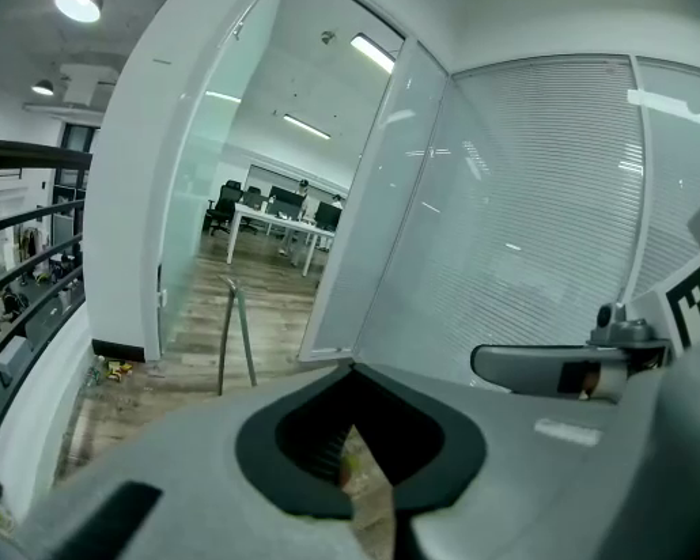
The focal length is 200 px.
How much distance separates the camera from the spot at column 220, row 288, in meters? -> 1.905
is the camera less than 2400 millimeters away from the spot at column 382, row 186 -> yes
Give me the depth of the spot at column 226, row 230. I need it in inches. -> 158.5
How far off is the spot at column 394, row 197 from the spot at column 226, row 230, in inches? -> 162.6
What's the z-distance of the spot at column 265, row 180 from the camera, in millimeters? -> 4560
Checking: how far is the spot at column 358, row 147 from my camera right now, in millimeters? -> 4803
